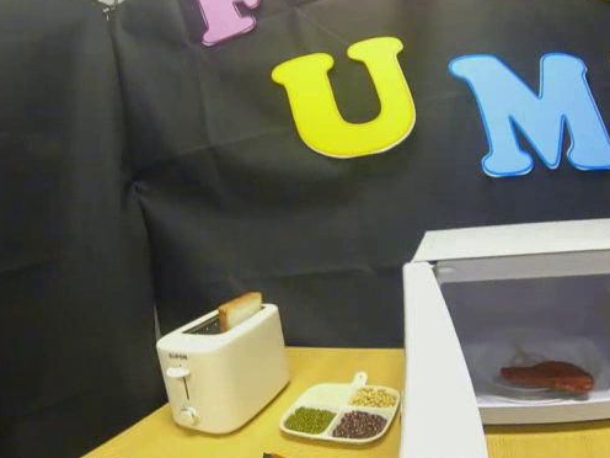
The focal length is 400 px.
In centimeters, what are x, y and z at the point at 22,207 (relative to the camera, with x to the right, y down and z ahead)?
(-56.8, -7.7, 68.6)

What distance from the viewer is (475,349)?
561mm

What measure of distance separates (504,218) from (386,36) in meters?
0.497

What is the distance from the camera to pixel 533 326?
22.28 inches

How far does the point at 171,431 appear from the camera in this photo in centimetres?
50.9

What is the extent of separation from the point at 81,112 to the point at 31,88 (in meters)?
0.152

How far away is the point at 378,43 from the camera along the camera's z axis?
2.658ft

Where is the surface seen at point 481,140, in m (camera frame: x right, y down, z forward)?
(0.368, -0.216, 0.754)

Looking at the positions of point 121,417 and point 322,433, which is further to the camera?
point 121,417

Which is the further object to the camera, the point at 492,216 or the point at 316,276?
the point at 316,276

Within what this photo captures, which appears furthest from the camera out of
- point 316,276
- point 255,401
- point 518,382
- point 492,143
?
point 316,276

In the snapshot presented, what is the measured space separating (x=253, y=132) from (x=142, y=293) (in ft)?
1.738

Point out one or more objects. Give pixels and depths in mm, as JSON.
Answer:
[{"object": "pale plate", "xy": [519, 387], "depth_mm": 421}]

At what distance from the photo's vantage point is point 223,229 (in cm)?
94.5

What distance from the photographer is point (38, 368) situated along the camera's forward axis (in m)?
0.640

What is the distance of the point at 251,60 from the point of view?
36.07 inches

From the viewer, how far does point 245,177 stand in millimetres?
928

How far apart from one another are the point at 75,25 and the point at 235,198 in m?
0.744
